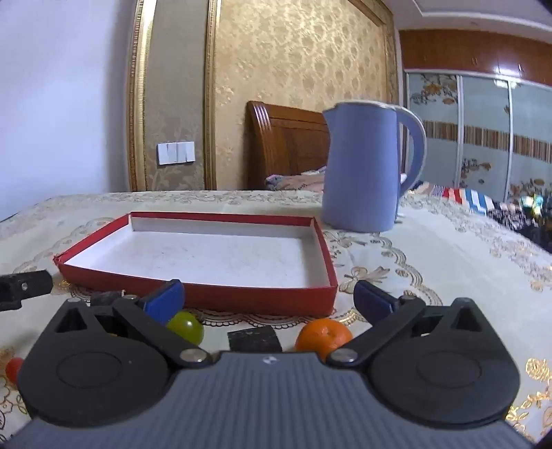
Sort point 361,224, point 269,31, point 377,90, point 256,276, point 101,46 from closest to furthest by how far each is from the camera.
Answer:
point 256,276 < point 361,224 < point 101,46 < point 269,31 < point 377,90

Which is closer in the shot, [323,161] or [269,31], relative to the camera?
[269,31]

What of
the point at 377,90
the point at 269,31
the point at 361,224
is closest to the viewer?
the point at 361,224

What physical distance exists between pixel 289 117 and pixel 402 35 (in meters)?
3.002

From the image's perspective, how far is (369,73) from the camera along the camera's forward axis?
6.883 ft

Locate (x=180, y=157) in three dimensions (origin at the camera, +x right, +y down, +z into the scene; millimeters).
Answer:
(-379, -264, 1051)

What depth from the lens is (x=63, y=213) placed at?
0.508 meters

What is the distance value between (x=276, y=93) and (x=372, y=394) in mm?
1563

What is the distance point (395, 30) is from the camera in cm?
254.7

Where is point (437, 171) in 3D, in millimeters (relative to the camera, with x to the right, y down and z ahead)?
(2296, -647, 2922)

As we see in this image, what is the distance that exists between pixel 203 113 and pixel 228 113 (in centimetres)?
17.2

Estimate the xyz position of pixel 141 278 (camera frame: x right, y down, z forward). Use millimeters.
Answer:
(-119, 56, 217)

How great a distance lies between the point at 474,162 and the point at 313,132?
2534mm

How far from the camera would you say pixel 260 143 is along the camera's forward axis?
126.6 cm

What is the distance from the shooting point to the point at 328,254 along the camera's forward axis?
0.918 ft

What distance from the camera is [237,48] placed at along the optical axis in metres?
1.141

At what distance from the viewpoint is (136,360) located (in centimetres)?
4.9

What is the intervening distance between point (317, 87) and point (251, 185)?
906mm

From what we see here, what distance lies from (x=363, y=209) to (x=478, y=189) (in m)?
3.304

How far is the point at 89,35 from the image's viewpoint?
2.187 ft

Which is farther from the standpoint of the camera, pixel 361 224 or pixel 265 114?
pixel 265 114

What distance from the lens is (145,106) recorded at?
0.884m

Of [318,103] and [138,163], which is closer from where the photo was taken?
[138,163]
